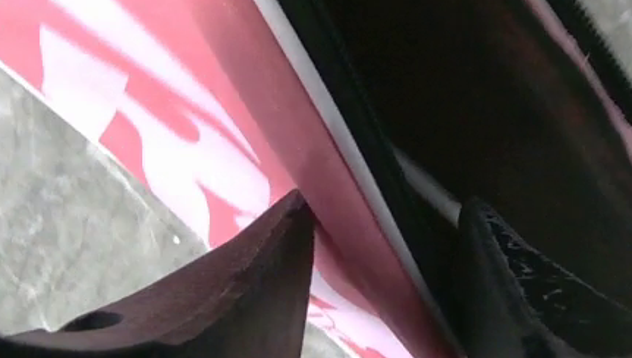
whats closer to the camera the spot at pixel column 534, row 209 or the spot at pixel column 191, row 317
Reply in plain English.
Of the two, the spot at pixel column 534, row 209 and the spot at pixel column 191, row 317, the one nearest the camera is the spot at pixel column 191, row 317.

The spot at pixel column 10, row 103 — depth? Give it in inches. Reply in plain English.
The spot at pixel column 10, row 103 lies at roughly 10 inches from the camera.

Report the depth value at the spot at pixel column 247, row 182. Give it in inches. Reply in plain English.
The range from the camera to the spot at pixel column 247, row 182 is 9 inches.

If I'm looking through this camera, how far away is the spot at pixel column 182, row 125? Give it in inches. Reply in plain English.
Seen from the camera, the spot at pixel column 182, row 125 lies at a depth of 9 inches.

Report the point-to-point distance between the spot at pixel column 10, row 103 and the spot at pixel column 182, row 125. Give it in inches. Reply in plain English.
The direct distance between the spot at pixel column 10, row 103 and the spot at pixel column 182, row 125 works out to 3 inches.

